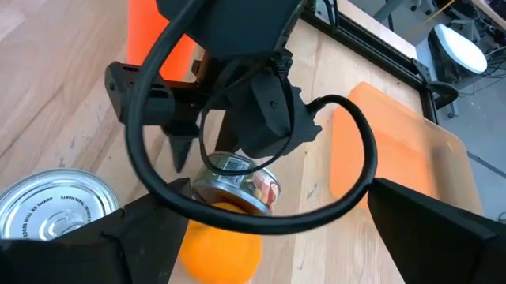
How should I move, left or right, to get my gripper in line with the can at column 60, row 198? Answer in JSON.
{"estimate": "left"}

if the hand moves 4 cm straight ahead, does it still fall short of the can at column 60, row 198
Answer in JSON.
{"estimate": true}

